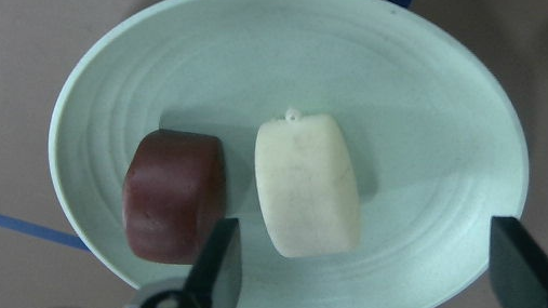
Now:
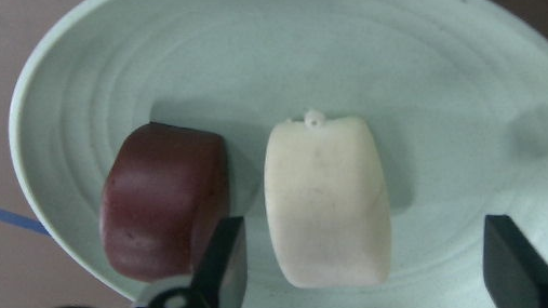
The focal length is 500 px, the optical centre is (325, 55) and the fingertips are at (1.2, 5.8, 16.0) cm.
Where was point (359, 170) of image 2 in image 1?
[329, 150]
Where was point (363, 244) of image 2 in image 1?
[335, 209]
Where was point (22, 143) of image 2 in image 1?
[58, 147]
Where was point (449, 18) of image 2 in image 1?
[390, 31]
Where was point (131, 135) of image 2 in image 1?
[144, 138]
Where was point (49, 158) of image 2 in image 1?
[77, 161]
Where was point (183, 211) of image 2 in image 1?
[190, 194]
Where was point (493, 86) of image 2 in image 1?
[430, 84]
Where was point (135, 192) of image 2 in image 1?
[150, 180]
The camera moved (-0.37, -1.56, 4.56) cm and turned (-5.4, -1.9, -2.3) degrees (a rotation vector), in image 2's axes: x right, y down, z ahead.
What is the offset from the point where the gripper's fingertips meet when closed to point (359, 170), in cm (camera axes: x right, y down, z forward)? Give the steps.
Match in image 1: (329, 150)
Lens distortion: small
Corrected for the turn = (329, 150) rotated by (5.4, 1.9, 2.3) degrees = (343, 102)
Parallax in y = 102 − 170 = -68 px
Pixels from centre = 102 − 55 = 47 px
Depth = (focal length × move down − pixels from centre × move ahead) / parallax = (500 × (-1.56) − 47 × 4.56) / (-68) = (-780 − 214.32) / (-68) = -994.32 / (-68) = 14.6 cm
Right of the camera = (x − centre x) × depth / focal length = (359 − 325) × 14.6 / 500 = 1.0 cm
Down from the camera = (y − centre y) × depth / focal length = (170 − 55) × 14.6 / 500 = 3.4 cm
From the fingertips = (right, down, depth) − fingertips = (1.0, 3.4, 14.6) − (1.2, 5.8, 16.0) = (-0.2, -2.4, -1.4) cm
Between the fingers? no
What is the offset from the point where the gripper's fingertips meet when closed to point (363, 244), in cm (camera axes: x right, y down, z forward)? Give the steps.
Match in image 1: (335, 209)
Lens distortion: small
Corrected for the turn = (335, 209) rotated by (5.4, 1.9, 2.3) degrees = (346, 159)
Parallax in y = 159 − 244 = -85 px
Pixels from centre = 159 − 55 = 104 px
Depth = (focal length × move down − pixels from centre × move ahead) / parallax = (500 × (-1.56) − 104 × 4.56) / (-85) = (-780 − 474.24) / (-85) = -1254.24 / (-85) = 14.8 cm
Right of the camera = (x − centre x) × depth / focal length = (363 − 325) × 14.8 / 500 = 1.1 cm
Down from the camera = (y − centre y) × depth / focal length = (244 − 55) × 14.8 / 500 = 5.6 cm
From the fingertips = (right, down, depth) − fingertips = (1.1, 5.6, 14.8) − (1.2, 5.8, 16.0) = (-0.1, -0.2, -1.2) cm
Between the fingers? yes
